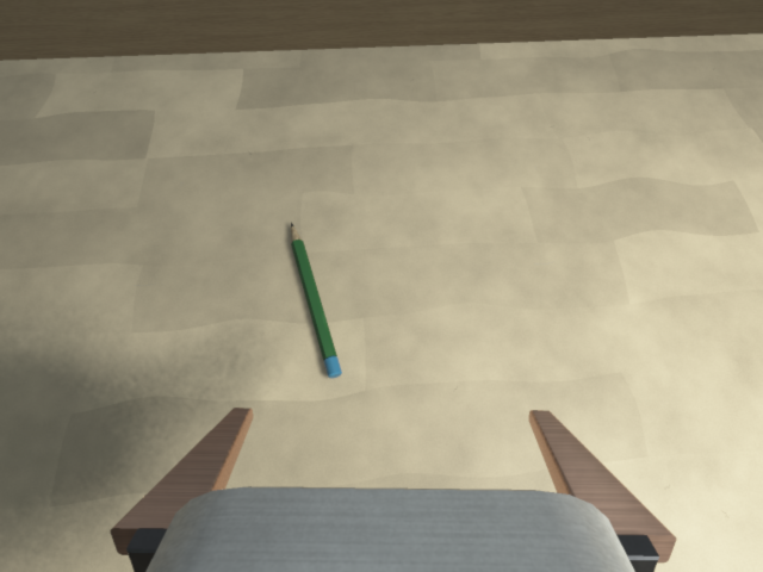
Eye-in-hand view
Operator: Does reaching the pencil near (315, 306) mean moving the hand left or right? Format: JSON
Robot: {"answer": "left"}
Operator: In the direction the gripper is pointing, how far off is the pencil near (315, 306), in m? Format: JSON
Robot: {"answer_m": 0.155}
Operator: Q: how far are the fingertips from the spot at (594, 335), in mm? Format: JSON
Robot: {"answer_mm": 214}
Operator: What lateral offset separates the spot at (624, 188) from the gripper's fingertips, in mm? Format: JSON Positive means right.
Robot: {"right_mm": 188}
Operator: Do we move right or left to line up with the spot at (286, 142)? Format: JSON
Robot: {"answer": "left"}
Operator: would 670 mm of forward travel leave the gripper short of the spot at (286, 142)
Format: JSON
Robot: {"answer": false}
